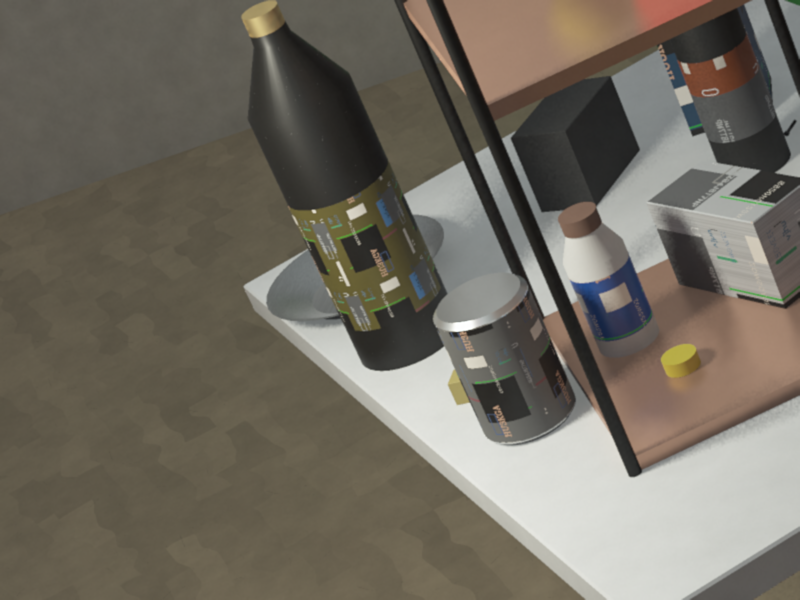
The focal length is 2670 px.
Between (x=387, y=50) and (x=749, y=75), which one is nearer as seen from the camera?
(x=749, y=75)

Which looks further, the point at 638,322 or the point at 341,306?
the point at 341,306

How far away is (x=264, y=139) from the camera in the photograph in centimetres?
207.7

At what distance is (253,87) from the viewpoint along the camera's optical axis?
207.3cm

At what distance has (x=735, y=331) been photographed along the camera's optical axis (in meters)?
1.966

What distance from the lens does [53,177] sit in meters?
5.213

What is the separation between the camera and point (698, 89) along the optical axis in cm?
216.4

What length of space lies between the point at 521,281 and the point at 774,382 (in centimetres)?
20.1

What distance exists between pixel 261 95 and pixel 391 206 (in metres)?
0.138

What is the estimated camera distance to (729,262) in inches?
78.21

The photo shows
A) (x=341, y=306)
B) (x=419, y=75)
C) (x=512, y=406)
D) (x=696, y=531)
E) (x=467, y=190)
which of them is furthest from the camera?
(x=419, y=75)

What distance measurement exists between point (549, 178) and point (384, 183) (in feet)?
0.727

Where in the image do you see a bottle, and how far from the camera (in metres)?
(342, 195), 2.082 metres

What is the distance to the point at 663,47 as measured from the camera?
2274 millimetres

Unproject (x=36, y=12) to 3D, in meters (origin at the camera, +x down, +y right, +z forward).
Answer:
(-0.544, -0.688, 5.048)

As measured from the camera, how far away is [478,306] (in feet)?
6.362

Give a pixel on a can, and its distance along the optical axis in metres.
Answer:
(505, 358), 1.933 metres

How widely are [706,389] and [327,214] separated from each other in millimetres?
355

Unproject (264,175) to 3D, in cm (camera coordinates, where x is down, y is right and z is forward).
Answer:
(-22.9, -24.9, 489.8)
